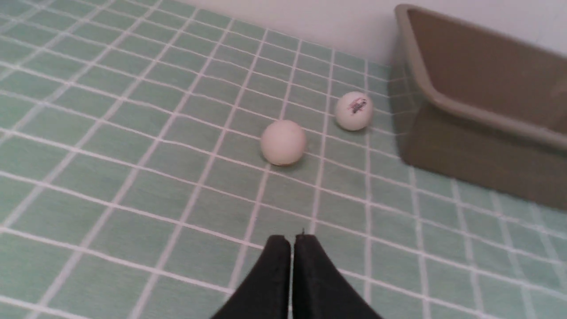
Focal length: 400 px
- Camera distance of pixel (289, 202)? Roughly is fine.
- 13 inches
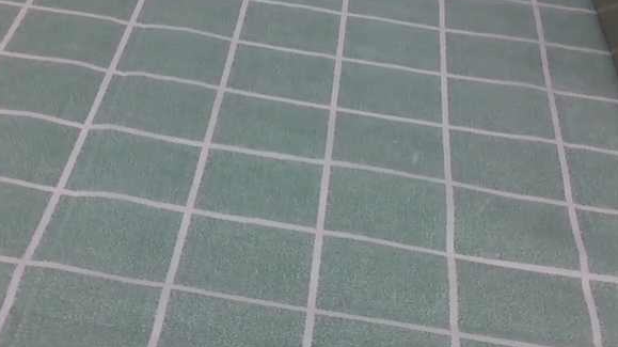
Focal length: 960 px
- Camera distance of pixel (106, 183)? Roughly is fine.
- 14 inches
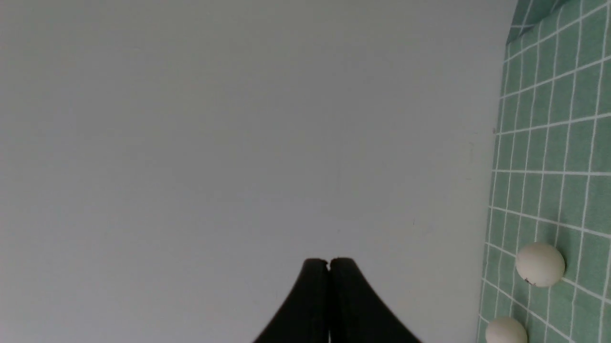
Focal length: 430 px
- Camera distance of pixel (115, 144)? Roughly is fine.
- 22 inches
